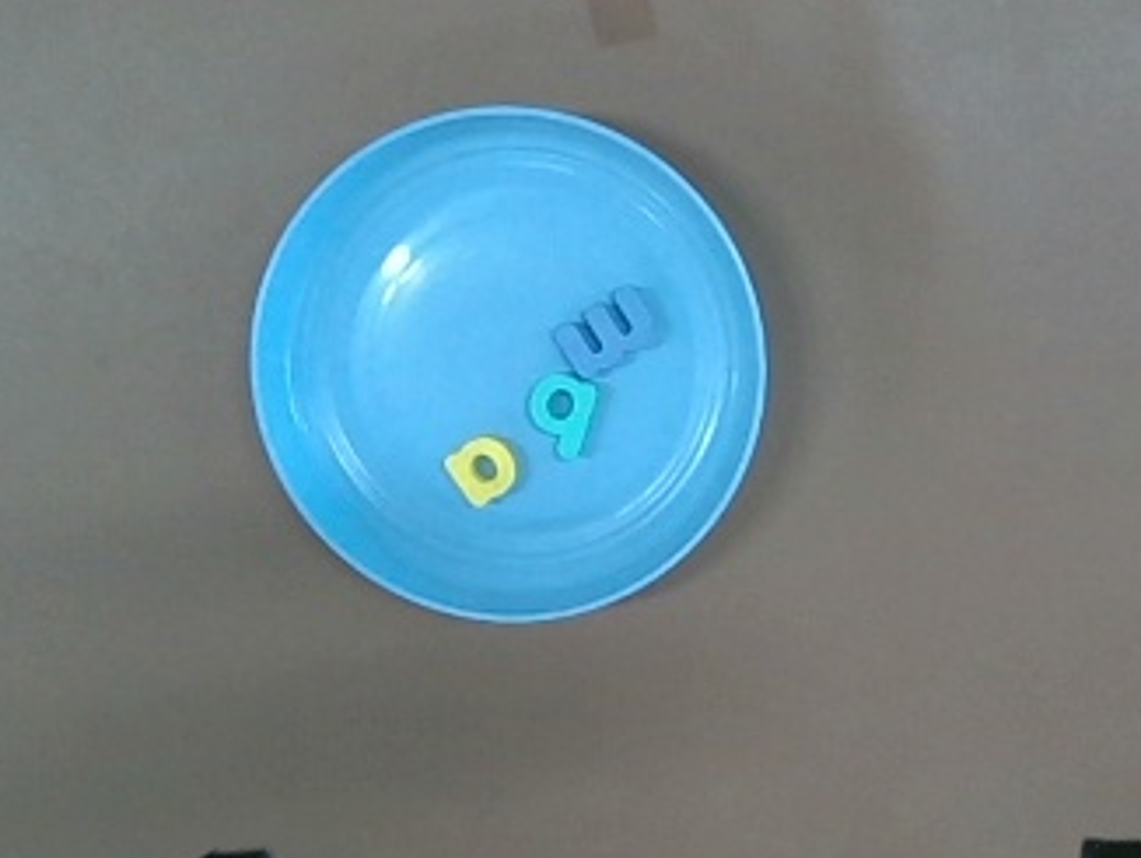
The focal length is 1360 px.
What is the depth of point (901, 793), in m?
0.559
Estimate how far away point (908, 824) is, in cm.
56.0
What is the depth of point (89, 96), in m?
0.534
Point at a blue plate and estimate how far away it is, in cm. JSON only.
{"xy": [498, 274], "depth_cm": 53.4}
